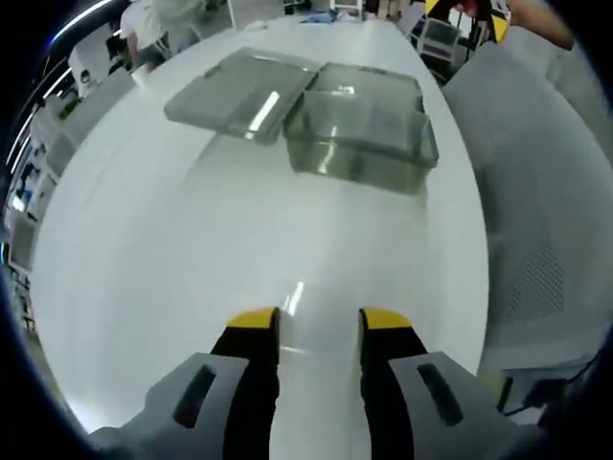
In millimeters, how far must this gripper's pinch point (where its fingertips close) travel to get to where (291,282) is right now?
19

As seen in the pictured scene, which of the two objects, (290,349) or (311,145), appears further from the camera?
(311,145)

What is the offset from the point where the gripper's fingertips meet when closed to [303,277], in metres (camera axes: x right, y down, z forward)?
(-0.005, -0.012, 0.012)

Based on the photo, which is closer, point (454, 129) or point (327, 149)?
point (327, 149)

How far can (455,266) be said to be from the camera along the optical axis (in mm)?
134

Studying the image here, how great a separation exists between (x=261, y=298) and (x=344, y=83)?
240mm

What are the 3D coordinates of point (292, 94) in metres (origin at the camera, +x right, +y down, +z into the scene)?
(-0.023, -0.130, 0.178)

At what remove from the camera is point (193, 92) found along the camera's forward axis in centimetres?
14.3

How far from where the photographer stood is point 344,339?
0.382 ft

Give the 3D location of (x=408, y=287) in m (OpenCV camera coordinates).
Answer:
(0.067, 0.047, 0.130)

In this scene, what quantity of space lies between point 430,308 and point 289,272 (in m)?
0.107

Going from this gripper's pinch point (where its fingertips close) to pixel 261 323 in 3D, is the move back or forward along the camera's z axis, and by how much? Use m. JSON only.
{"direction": "back", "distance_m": 0.040}

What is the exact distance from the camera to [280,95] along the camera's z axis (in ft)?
0.570

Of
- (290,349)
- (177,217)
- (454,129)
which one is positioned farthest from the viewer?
(454,129)

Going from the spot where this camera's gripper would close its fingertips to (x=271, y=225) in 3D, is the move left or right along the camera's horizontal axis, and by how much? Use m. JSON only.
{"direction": "left", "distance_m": 0.031}

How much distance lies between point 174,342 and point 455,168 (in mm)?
315

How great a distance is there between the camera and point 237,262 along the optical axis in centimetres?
14.2

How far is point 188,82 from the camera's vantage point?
0.325 metres

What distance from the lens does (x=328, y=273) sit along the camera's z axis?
0.137 meters

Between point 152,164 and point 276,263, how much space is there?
0.732 ft

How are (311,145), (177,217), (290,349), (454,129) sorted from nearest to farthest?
(290,349) < (311,145) < (177,217) < (454,129)

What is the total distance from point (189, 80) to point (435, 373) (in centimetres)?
59.3

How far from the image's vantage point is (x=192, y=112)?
13.4 cm

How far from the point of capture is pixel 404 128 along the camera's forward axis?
0.506ft

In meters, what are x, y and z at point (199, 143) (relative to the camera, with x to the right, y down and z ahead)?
(-0.140, -0.095, 0.206)

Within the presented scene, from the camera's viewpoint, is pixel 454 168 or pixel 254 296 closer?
pixel 254 296
